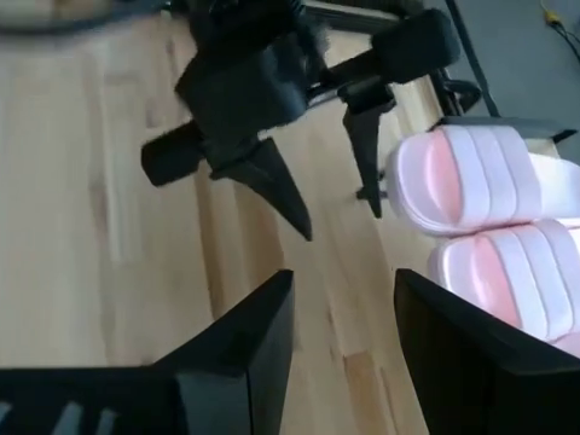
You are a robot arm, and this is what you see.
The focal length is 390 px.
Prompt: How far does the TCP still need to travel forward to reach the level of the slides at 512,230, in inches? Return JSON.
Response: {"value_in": 7.8}

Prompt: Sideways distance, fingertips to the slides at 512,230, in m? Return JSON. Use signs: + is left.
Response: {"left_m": -0.152}

